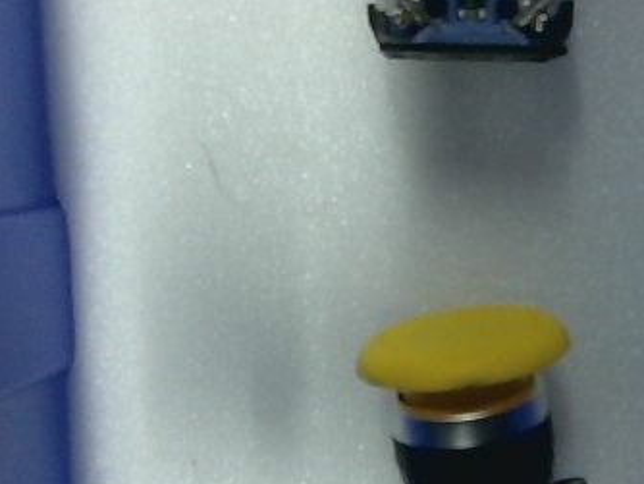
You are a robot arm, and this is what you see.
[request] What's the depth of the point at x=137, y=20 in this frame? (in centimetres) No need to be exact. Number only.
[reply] 19
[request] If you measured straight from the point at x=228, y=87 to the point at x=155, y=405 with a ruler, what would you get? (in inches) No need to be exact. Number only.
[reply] 3
